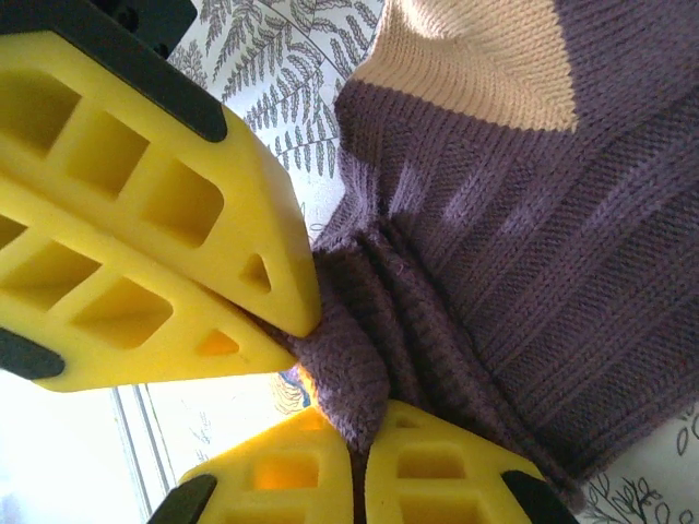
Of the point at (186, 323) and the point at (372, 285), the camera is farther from the point at (372, 285).
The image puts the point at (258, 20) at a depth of 150 mm.
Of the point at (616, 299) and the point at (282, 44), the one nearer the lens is the point at (616, 299).
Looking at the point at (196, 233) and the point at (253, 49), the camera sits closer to the point at (196, 233).
